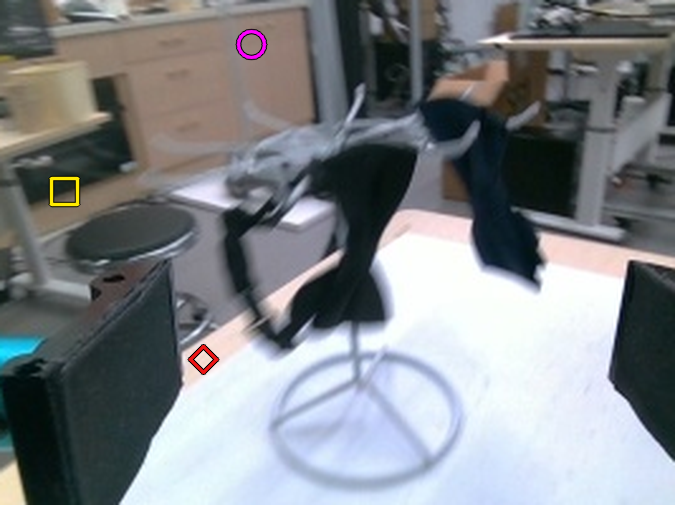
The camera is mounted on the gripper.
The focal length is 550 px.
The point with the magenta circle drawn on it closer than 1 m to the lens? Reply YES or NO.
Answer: NO.
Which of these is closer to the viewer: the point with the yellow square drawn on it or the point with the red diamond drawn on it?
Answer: point with the red diamond drawn on it
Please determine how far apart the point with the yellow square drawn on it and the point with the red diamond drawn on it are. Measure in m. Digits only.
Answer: 2.33
